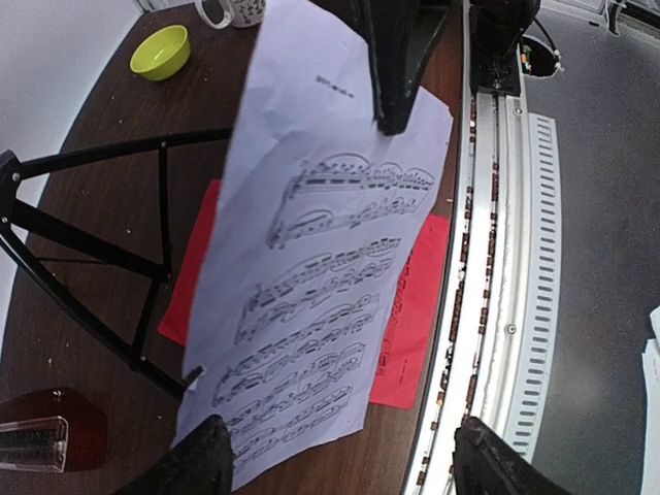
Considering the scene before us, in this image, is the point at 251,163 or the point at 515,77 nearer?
the point at 251,163

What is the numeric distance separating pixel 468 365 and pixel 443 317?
0.185 ft

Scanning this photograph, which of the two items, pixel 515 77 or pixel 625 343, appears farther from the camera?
pixel 515 77

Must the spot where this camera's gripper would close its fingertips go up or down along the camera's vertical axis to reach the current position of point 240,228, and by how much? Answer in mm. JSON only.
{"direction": "up", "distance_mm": 61}

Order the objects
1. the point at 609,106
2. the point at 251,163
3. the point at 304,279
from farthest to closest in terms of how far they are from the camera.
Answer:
1. the point at 609,106
2. the point at 304,279
3. the point at 251,163

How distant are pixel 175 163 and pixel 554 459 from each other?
0.597 metres

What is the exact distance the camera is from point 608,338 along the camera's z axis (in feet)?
0.979

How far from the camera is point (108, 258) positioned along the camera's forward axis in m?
0.279

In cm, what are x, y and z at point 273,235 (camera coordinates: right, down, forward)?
(-2.0, -0.7, 10.7)

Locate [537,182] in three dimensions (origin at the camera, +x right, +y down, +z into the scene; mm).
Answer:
(234, -89, 357)

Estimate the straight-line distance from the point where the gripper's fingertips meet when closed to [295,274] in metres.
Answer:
0.060

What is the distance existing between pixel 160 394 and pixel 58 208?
38.6 centimetres

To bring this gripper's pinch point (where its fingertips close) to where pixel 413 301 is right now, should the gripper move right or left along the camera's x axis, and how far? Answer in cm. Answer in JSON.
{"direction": "right", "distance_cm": 7.5}

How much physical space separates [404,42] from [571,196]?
0.355m

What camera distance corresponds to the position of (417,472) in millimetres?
301

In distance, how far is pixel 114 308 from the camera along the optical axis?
0.397 meters

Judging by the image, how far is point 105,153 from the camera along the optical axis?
0.773ft

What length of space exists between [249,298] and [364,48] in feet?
0.294

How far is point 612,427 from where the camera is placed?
0.888ft

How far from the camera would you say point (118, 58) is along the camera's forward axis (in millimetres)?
556

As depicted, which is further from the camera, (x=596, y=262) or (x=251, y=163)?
(x=596, y=262)

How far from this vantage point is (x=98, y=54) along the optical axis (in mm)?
543

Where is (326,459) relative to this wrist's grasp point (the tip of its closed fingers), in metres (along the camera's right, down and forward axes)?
(-0.014, 0.155, 0.224)

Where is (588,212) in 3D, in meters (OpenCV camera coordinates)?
(0.296, -0.053, 0.338)

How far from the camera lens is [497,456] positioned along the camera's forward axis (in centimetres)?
6.7

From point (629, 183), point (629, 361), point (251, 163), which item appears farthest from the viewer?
point (629, 183)

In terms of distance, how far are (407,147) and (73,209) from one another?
22.12 inches
